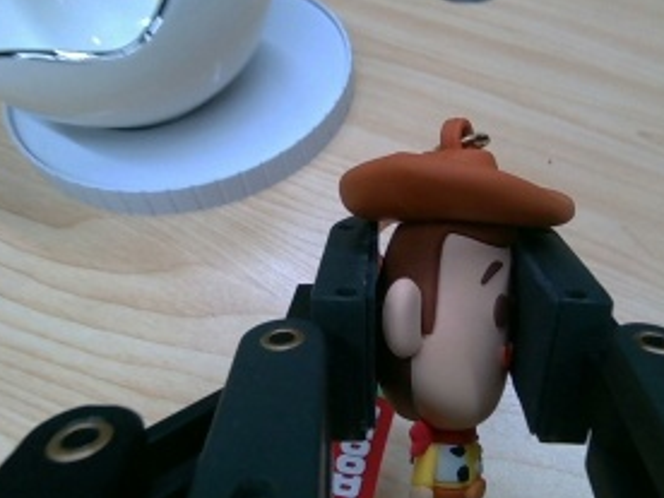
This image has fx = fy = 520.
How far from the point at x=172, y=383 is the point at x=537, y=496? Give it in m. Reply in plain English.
Approximately 0.130 m.
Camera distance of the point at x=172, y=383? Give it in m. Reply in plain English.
0.195 m, roughly.
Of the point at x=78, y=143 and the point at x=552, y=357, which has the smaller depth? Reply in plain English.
That's the point at x=552, y=357.
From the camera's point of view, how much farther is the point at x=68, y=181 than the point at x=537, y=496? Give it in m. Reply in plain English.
0.072 m.
